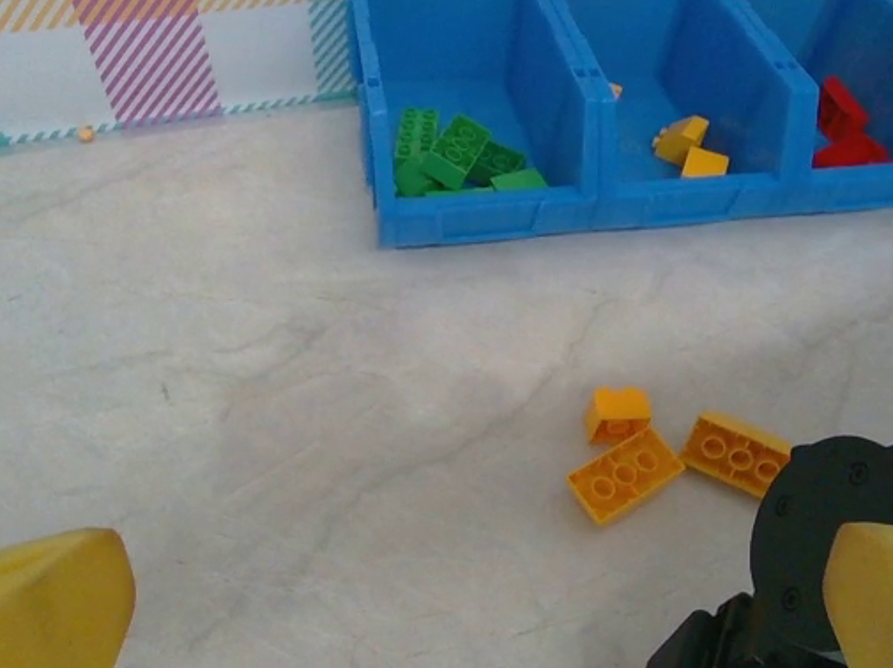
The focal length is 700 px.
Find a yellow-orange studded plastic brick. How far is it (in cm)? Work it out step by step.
Location: (625, 476)
Opposite edges: (610, 449), (642, 501)
Size in pixels = sqrt((642 - 610)**2 + (501 - 449)**2) = 61 px
Real size ~ 3.4 cm
Depth = focal length * real size / size in pixels = 700 * 3.4 / 61 = 39.0 cm
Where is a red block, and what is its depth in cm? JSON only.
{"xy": [844, 115], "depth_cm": 61.3}
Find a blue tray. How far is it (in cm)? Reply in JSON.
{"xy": [513, 45], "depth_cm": 60.8}
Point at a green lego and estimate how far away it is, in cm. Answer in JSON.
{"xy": [529, 177], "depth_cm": 51.9}
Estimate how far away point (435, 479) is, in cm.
40.3
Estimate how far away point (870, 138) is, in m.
0.61
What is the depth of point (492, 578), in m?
0.37
